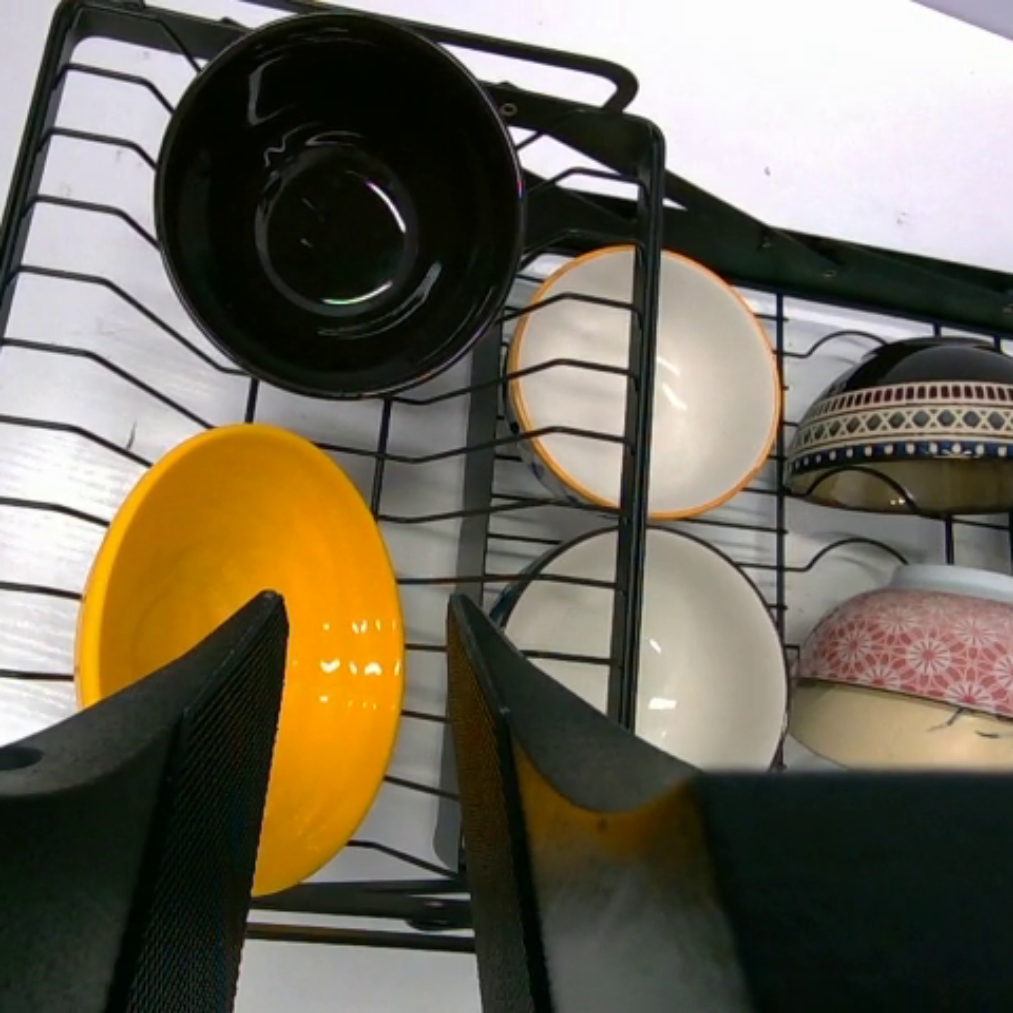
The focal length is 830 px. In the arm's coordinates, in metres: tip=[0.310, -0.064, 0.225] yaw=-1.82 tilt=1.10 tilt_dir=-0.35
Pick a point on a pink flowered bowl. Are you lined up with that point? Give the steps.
Pink flowered bowl: at (935, 670)
Going straight down, the gripper lands at: (306, 642)
Gap right in the picture ~ 0.219 m
Gap up in the picture ~ -0.005 m
Picture right, in the arm's axes = (cos(yaw), sin(yaw)) = (cos(-1.82), sin(-1.82)) = (-0.247, -0.969)
Picture up, in the arm's axes = (-sin(yaw), cos(yaw)) = (0.969, -0.247)
Move = gap right * picture right + gap up * picture up = 0.219 * (-0.247, -0.969) + (-0.005) * (0.969, -0.247) = (-0.059, -0.211) m
Goal = tip + move = (0.310, -0.064) + (-0.059, -0.211) = (0.251, -0.275) m
Length of the move = sqrt((-0.059)**2 + (-0.211)**2) = 0.219 m
Lined up (within 0.02 m)? 0.219 >= 0.02, so no
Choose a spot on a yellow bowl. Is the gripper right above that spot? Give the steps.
Yellow bowl: at (245, 511)
Going straight down, the gripper lands at: (306, 642)
Gap right in the picture ~ -0.021 m
Gap up in the picture ~ 0.038 m
Picture right, in the arm's axes = (cos(yaw), sin(yaw)) = (cos(-1.82), sin(-1.82)) = (-0.247, -0.969)
Picture up, in the arm's axes = (-sin(yaw), cos(yaw)) = (0.969, -0.247)
Move = gap right * picture right + gap up * picture up = -0.021 * (-0.247, -0.969) + 0.038 * (0.969, -0.247) = (0.042, 0.011) m
Goal = tip + move = (0.310, -0.064) + (0.042, 0.011) = (0.352, -0.053) m
Length of the move = sqrt(0.042**2 + 0.011**2) = 0.043 m
Lined up (within 0.02 m)? 0.043 >= 0.02, so no
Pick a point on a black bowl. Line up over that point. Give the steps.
Black bowl: at (340, 178)
Going straight down, the gripper lands at: (306, 642)
Gap right in the picture ~ 0.005 m
Gap up in the picture ~ 0.160 m
Picture right, in the arm's axes = (cos(yaw), sin(yaw)) = (cos(-1.82), sin(-1.82)) = (-0.247, -0.969)
Picture up, in the arm's axes = (-sin(yaw), cos(yaw)) = (0.969, -0.247)
Move = gap right * picture right + gap up * picture up = 0.005 * (-0.247, -0.969) + 0.160 * (0.969, -0.247) = (0.154, -0.044) m
Goal = tip + move = (0.310, -0.064) + (0.154, -0.044) = (0.464, -0.108) m
Length of the move = sqrt(0.154**2 + (-0.044)**2) = 0.160 m
Lined up already (within 0.02 m)? 0.160 >= 0.02, so no
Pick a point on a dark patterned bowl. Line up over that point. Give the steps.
Dark patterned bowl: at (940, 427)
Going straight down, the gripper lands at: (306, 642)
Gap right in the picture ~ 0.232 m
Gap up in the picture ~ 0.084 m
Picture right, in the arm's axes = (cos(yaw), sin(yaw)) = (cos(-1.82), sin(-1.82)) = (-0.247, -0.969)
Picture up, in the arm's axes = (-sin(yaw), cos(yaw)) = (0.969, -0.247)
Move = gap right * picture right + gap up * picture up = 0.232 * (-0.247, -0.969) + 0.084 * (0.969, -0.247) = (0.024, -0.246) m
Goal = tip + move = (0.310, -0.064) + (0.024, -0.246) = (0.334, -0.310) m
Length of the move = sqrt(0.024**2 + (-0.246)**2) = 0.247 m
Lined up already (within 0.02 m)? 0.247 >= 0.02, so no
